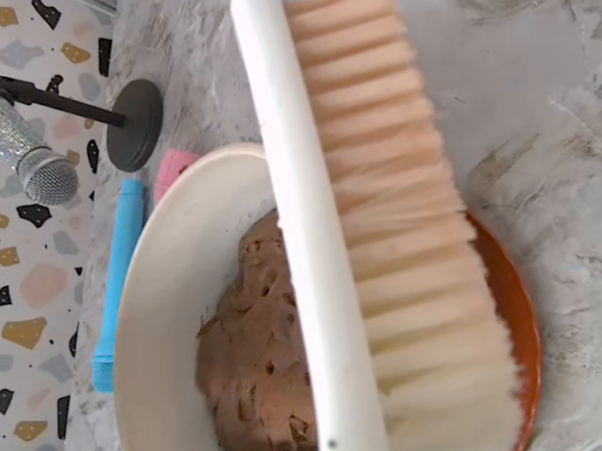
pixel (541,232) depth from viewpoint (mm) = 360
farther target (pixel (327,376), pixel (528,239)) = pixel (528,239)
pixel (328,377) depth (mm) = 83
estimated 3D distance, pixel (541,232) to pixel (351,412) (mm) = 318
pixel (351,412) camera range (mm) = 80
